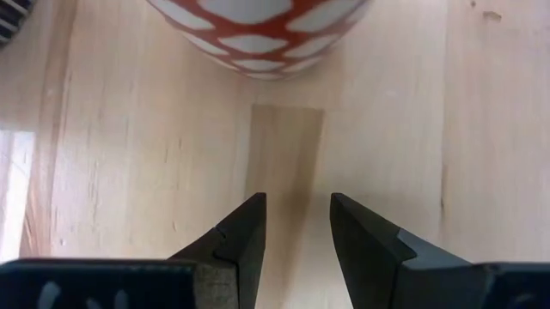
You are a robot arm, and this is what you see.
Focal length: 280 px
The range from the camera to the spot at column 469, row 179 is 11.7 cm.
The distance from the camera to the spot at column 13, row 231 is 11.8 cm.
The distance between the lens and the spot at column 519, row 166 is 11.7 cm.
Relative to the camera, the spot at column 74, row 234 sits at a depth of 11.8 cm.
The 3D distance between the spot at column 33, row 113 and the spot at column 436, row 69 comes to 17.7 cm.
The vector from the spot at column 74, row 234 to the spot at column 299, row 96 has a length of 11.3 cm.
Relative to the camera, the spot at column 299, row 96 sits at a depth of 12.0 cm.
The spot at column 436, row 69 lies at roughly 12.0 cm from the camera.
